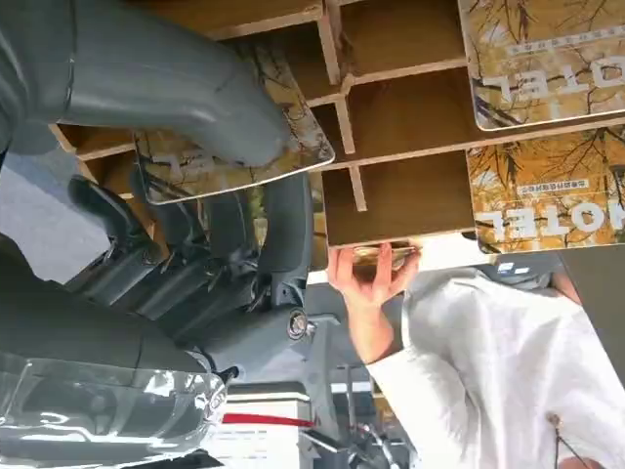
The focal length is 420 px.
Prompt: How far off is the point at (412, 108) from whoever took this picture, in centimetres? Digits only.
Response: 16.7

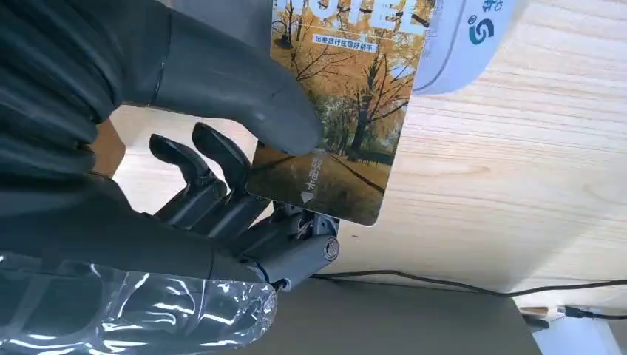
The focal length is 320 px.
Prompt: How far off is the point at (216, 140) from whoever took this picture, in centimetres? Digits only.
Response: 15.1

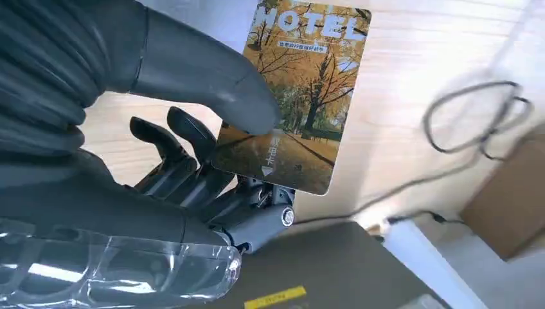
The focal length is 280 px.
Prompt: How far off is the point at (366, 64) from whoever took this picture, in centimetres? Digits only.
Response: 31.3

